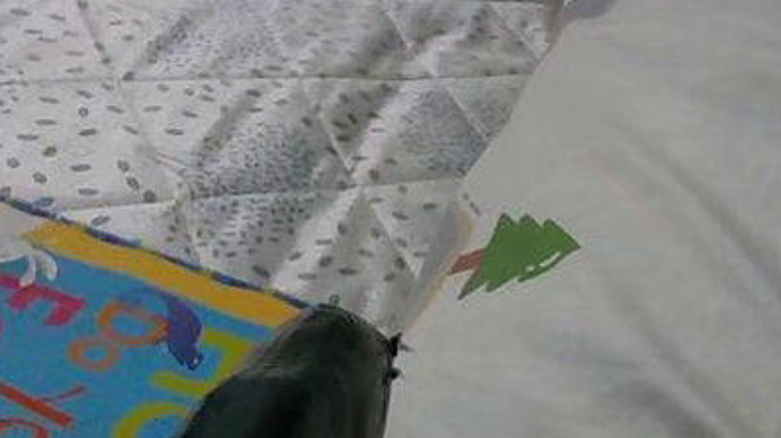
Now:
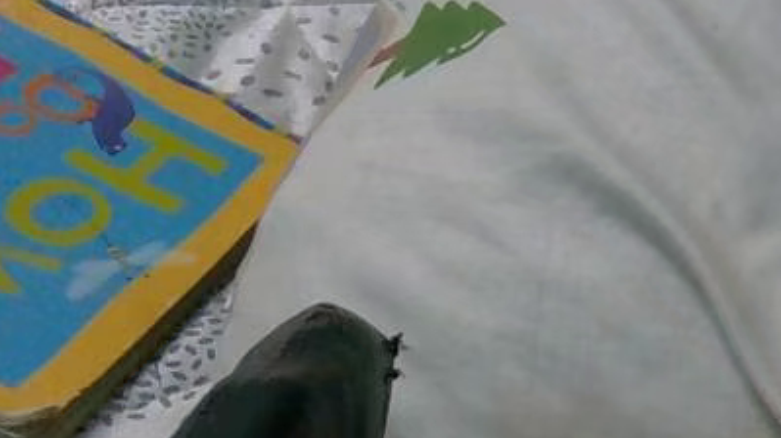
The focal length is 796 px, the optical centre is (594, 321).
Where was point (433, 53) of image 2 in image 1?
[513, 270]
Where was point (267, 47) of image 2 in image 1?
[342, 228]
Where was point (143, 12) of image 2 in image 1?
[235, 202]
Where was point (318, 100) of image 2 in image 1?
[389, 277]
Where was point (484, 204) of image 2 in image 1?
[567, 423]
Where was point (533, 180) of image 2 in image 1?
[612, 402]
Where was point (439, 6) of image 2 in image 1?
[514, 220]
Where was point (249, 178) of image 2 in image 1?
hidden
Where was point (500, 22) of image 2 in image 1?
[575, 245]
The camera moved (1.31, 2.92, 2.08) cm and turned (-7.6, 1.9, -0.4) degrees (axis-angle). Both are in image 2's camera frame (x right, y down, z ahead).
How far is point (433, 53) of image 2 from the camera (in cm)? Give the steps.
Match in image 1: (513, 270)
Lens distortion: small
With the camera's turn undone = (513, 270) rotated by (7.6, -1.9, 0.4) degrees = (485, 161)
Disparity in y = 161 - 53 = 108 px
Pixels from centre = 161 - 321 = -160 px
Depth = (focal length × move down - pixels from centre × move ahead) / disparity = (796 × 2.92 - (-160) × 2.08) / 108 = (2324.32 - (-332.8)) / 108 = 2657.12 / 108 = 24.6 cm
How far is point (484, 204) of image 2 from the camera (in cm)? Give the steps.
Match in image 1: (567, 423)
Lens distortion: small
With the camera's turn undone = (567, 423) rotated by (7.6, -1.9, 0.4) degrees = (540, 317)
Disparity in y = 317 - 204 = 113 px
Pixels from centre = 317 - 321 = -4 px
Depth = (focal length × move down - pixels from centre × move ahead) / disparity = (796 × 2.92 - (-4) × 2.08) / 113 = (2324.32 - (-8.32)) / 113 = 2332.64 / 113 = 20.6 cm
